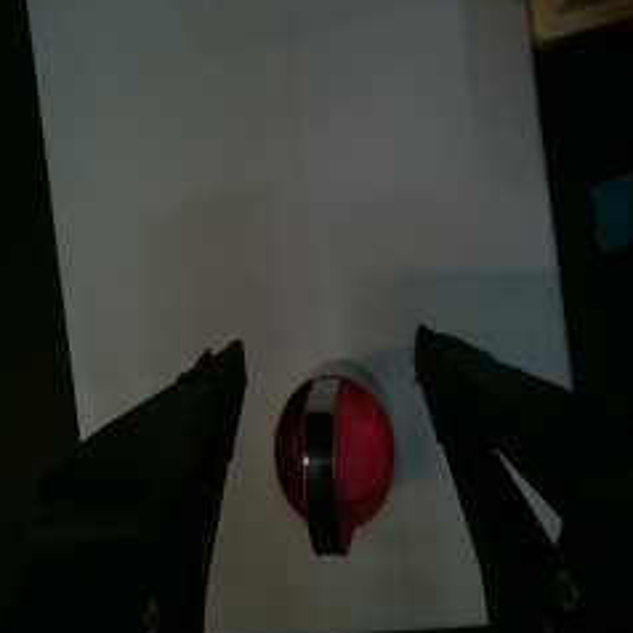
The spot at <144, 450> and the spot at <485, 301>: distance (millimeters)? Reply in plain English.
Between the spot at <144, 450> and the spot at <485, 301>, the distance is 168 millimeters.

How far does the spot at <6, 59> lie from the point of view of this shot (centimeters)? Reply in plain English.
The spot at <6, 59> has a depth from the camera of 24.0 centimeters.

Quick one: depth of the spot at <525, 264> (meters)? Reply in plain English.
Looking through the camera, the spot at <525, 264> is about 0.198 meters away.

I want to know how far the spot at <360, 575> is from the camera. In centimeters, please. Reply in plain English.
The depth of the spot at <360, 575> is 21.5 centimeters.

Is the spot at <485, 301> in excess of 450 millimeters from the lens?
no

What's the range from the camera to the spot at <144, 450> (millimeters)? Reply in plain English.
The spot at <144, 450> sits 81 millimeters from the camera.

